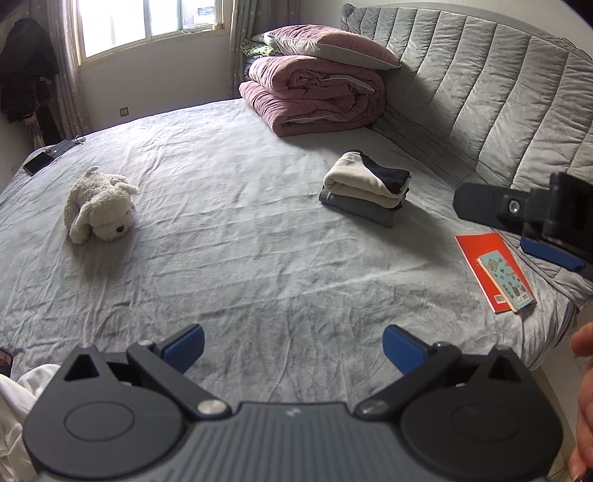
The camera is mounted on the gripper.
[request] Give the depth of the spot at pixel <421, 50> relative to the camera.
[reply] Depth: 77.7 cm.
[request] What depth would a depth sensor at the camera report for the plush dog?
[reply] It's roughly 53.4 cm from the lens.
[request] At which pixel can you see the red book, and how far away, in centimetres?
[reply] <474, 251>, 58.0 cm
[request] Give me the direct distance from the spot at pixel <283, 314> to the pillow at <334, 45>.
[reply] About 92.7 cm, straight-line.
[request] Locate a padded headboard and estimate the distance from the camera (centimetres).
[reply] <482, 93>, 59.9 cm
